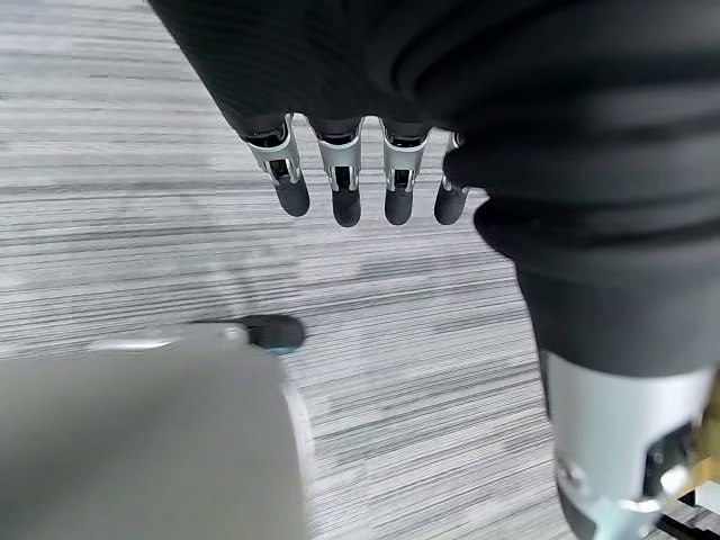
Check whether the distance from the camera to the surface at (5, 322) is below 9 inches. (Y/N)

N.

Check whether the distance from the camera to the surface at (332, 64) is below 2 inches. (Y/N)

N.

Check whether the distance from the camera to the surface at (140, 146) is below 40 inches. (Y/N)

Y.

